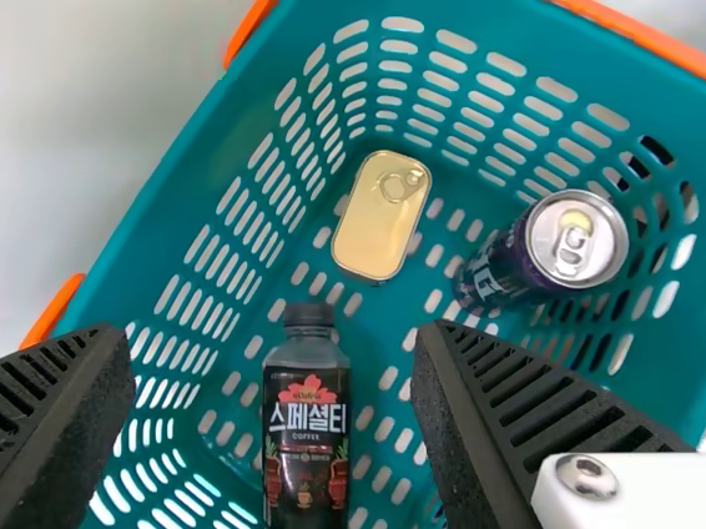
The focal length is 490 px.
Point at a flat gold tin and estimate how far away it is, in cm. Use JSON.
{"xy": [382, 215], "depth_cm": 37.6}
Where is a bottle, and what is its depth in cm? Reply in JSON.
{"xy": [306, 438], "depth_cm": 33.1}
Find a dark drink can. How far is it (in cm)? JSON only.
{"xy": [545, 252], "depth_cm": 26.3}
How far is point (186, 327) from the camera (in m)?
0.322
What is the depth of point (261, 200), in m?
0.327
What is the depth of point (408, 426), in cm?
39.6
